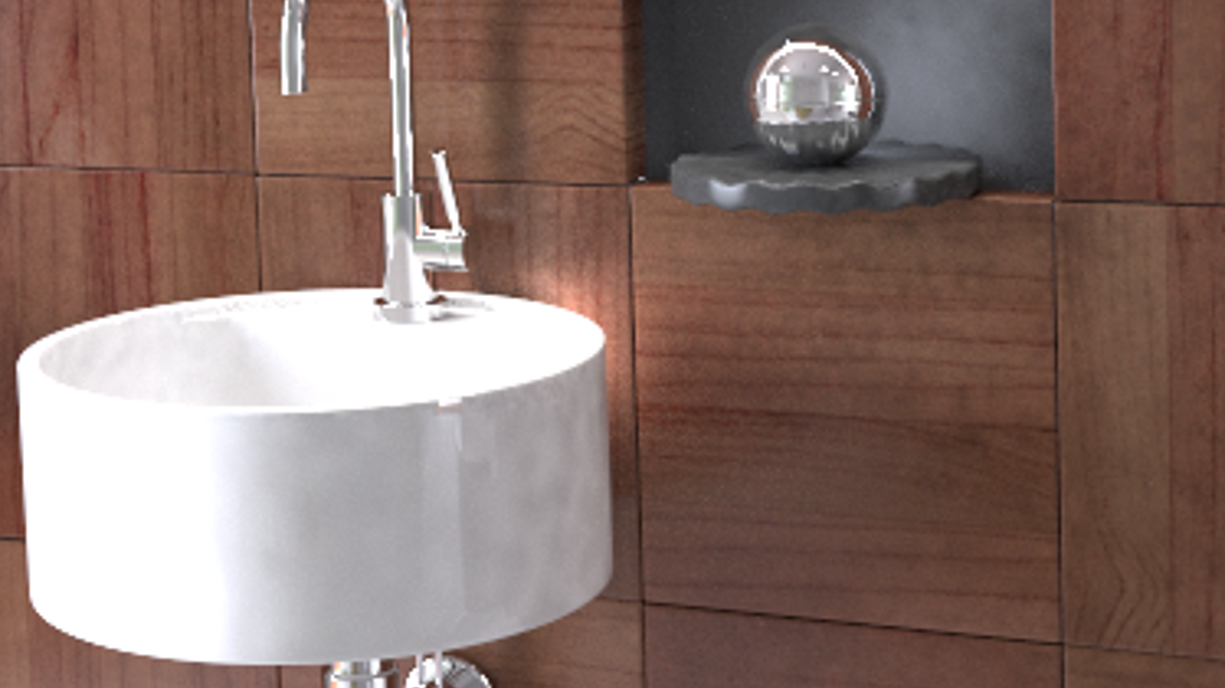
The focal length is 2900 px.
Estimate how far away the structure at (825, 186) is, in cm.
209.5
